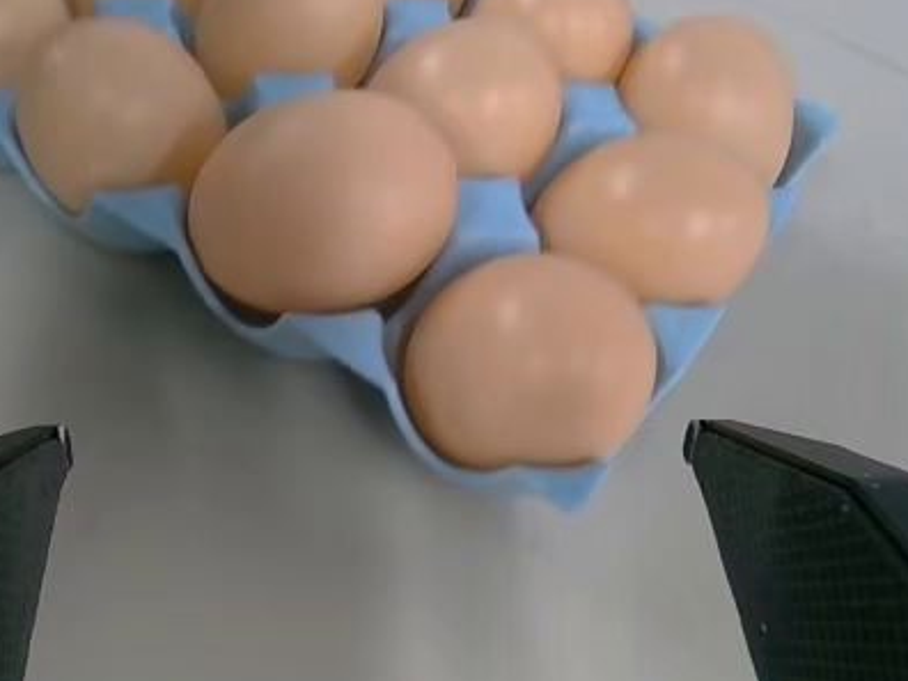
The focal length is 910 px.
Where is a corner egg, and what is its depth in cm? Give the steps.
Pixel: (118, 108)
Edge pixels: (16, 129), (209, 88)
Size in the image = √((209 - 16)² + (129 - 88)²) = 197 px
Physical size ≈ 3.8 cm
Distance = focal length × physical size / size in the image = 910 × 3.8 / 197 = 17.6 cm
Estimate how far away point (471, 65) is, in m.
0.181
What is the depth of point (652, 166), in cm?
17.2
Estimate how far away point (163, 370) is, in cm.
18.4
